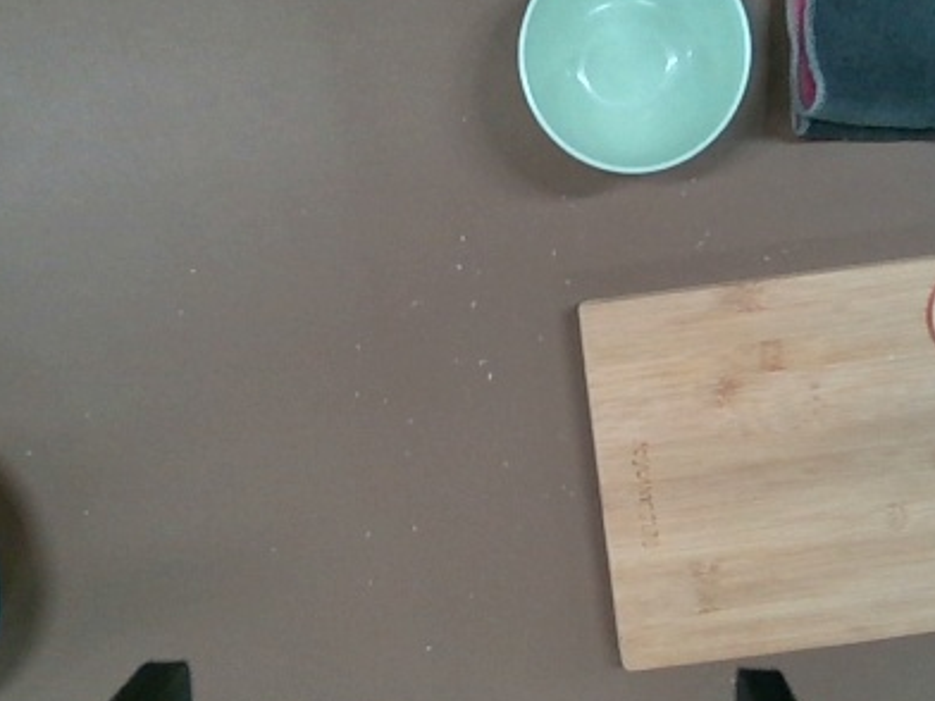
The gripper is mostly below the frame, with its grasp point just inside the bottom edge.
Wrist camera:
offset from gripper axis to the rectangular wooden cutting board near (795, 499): 176 mm to the right, 76 mm down.
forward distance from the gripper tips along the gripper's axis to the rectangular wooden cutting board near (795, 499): 395 mm.
